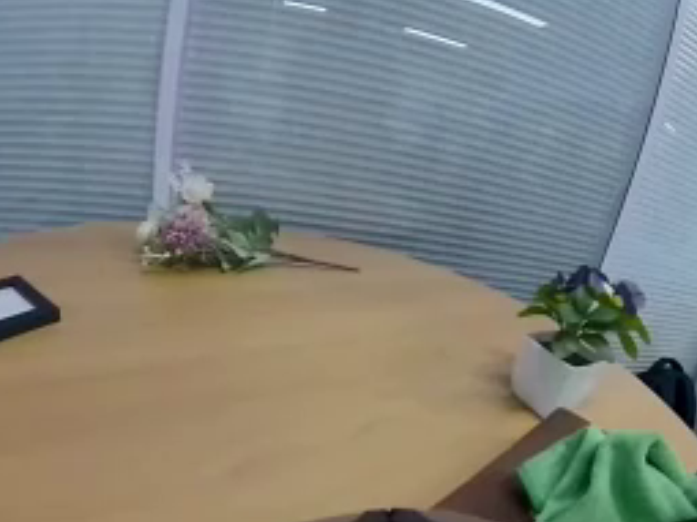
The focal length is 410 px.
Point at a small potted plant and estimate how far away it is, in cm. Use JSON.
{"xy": [594, 312], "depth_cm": 34.8}
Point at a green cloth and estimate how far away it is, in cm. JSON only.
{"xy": [605, 493], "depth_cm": 18.3}
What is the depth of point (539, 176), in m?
0.929
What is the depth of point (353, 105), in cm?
75.8
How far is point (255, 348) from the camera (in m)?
0.384
